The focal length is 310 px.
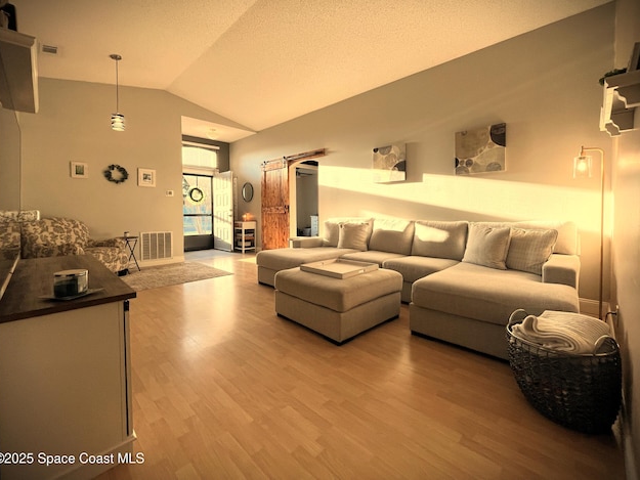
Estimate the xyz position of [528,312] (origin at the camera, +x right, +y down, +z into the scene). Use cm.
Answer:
(133, 46, 195)

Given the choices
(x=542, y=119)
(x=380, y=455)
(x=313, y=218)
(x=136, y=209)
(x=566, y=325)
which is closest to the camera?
(x=380, y=455)

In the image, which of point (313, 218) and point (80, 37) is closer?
point (80, 37)

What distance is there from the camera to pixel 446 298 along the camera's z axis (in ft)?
7.48

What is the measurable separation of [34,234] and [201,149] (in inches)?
176

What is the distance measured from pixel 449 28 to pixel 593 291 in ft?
10.2

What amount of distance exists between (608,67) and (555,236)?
66.2 inches

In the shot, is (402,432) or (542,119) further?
(542,119)

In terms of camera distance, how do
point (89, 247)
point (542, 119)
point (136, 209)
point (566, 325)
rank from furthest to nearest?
1. point (136, 209)
2. point (89, 247)
3. point (542, 119)
4. point (566, 325)

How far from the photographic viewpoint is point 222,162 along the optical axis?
8176 millimetres

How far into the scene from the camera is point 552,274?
7.61 feet

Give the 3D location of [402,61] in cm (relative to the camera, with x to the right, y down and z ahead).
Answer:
(108, -232, 399)

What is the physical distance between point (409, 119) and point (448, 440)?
4.02 m

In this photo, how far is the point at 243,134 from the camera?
24.4ft

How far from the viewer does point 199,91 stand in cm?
567

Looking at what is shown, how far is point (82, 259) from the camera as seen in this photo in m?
2.15

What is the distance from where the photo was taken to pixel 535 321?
1616 millimetres

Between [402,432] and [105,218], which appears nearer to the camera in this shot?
[402,432]

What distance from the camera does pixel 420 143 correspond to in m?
4.25

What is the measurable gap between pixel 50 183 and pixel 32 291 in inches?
188

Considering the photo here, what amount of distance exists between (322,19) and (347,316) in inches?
130

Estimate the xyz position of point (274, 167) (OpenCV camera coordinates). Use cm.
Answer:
(-98, -159, 670)

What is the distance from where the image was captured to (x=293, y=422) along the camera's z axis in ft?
4.95
